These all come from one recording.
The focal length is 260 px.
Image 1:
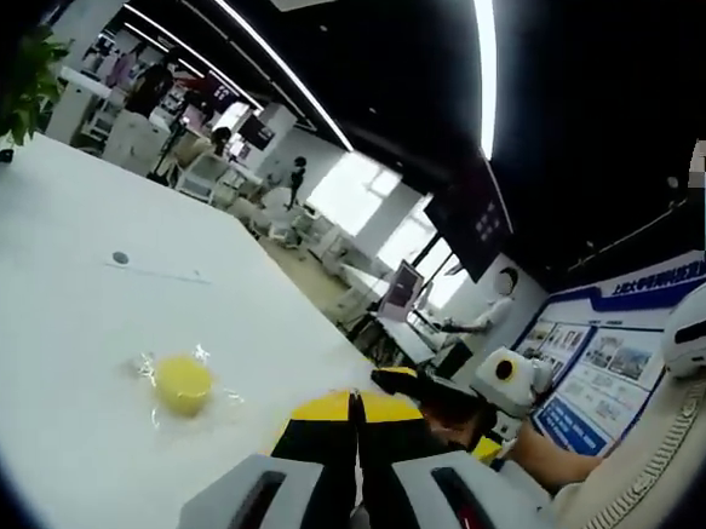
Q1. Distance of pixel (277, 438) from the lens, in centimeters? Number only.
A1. 31.7

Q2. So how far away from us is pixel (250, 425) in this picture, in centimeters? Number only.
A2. 30.7

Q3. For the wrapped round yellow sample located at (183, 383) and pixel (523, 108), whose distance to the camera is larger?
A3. pixel (523, 108)

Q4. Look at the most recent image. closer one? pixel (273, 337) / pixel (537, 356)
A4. pixel (273, 337)

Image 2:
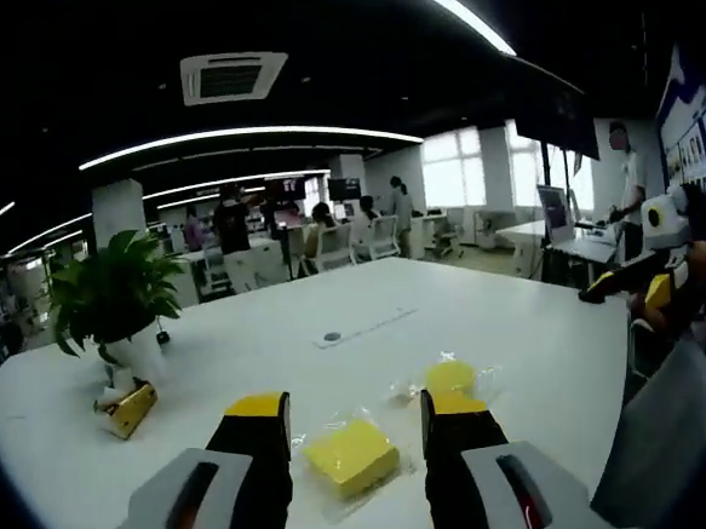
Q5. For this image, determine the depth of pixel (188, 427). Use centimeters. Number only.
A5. 28.7

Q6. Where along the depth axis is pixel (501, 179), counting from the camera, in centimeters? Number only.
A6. 432.5

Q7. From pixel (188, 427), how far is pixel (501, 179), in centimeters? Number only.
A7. 554.6

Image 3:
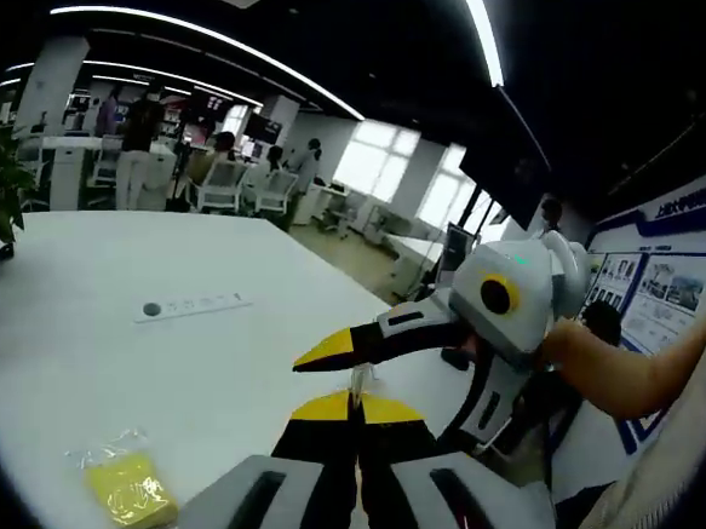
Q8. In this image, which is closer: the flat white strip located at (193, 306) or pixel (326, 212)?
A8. flat white strip located at (193, 306)

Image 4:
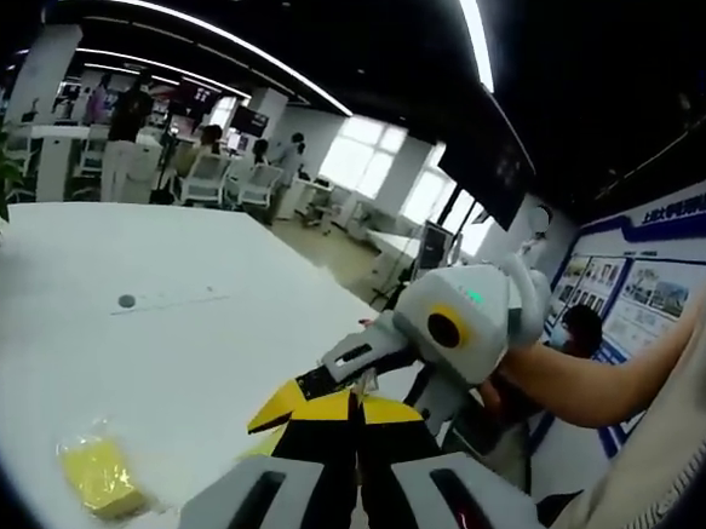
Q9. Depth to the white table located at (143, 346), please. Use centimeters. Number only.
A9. 30.2

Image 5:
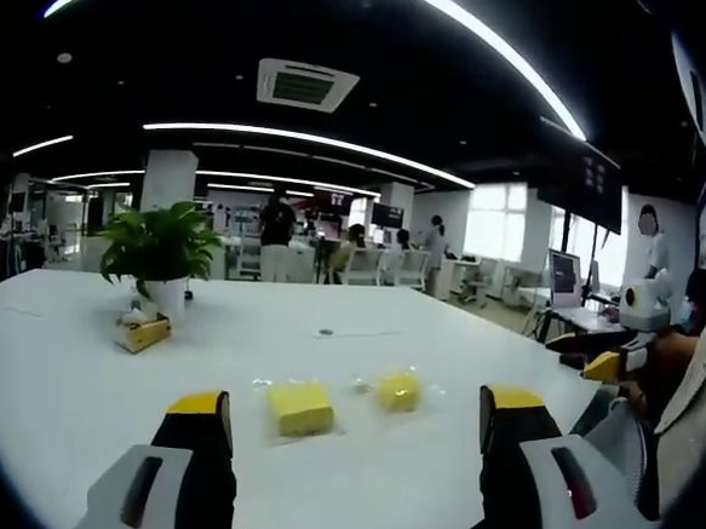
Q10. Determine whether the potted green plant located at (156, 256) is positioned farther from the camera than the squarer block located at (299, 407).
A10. yep

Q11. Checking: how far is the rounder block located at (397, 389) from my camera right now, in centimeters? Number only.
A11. 39.8

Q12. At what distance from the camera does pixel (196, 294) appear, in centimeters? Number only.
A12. 83.4

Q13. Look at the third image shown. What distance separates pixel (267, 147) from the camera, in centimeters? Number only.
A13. 345.9

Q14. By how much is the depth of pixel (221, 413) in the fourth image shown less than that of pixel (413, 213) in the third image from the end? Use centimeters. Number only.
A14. 475.4

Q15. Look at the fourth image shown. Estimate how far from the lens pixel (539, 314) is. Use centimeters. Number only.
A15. 11.3

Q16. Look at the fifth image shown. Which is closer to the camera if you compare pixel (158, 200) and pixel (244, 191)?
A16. pixel (158, 200)

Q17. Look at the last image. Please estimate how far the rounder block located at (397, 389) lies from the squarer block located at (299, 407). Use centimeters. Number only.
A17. 17.4

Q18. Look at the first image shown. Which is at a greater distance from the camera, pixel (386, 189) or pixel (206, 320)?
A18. pixel (386, 189)

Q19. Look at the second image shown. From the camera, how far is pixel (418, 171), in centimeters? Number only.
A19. 589.7

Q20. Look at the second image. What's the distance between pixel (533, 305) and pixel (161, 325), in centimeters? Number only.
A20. 120.7

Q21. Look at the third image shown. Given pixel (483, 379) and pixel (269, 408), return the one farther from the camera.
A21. pixel (269, 408)

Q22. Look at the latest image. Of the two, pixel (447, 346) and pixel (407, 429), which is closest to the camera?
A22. pixel (407, 429)

